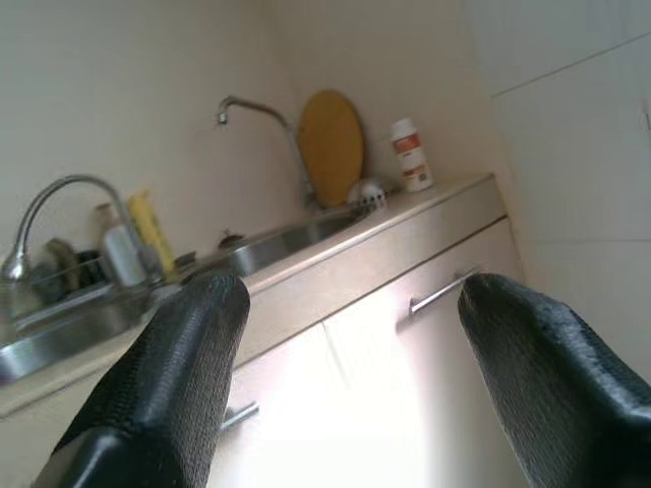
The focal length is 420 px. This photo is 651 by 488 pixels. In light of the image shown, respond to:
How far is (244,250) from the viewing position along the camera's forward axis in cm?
91.5

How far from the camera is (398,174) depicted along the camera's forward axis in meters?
0.895

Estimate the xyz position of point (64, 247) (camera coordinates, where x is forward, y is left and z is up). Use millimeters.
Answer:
(826, 533, -8)

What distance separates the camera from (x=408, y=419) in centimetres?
61.4

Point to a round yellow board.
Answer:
(332, 147)

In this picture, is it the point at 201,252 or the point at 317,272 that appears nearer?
the point at 317,272

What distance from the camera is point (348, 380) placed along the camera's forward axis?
564 millimetres

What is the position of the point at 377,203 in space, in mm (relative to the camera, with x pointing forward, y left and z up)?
(821, -96, 79)

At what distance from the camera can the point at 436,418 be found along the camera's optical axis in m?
0.639

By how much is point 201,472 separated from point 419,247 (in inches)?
22.39

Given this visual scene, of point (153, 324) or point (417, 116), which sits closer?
point (153, 324)

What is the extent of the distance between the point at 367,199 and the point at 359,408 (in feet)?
1.404

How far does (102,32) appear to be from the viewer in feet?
2.972

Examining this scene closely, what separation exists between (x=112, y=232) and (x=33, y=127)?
26.6 cm

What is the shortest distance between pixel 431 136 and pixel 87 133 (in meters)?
0.736

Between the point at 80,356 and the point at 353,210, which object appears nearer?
the point at 80,356

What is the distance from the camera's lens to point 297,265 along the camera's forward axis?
523 millimetres

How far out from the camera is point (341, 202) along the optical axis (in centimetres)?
101.1
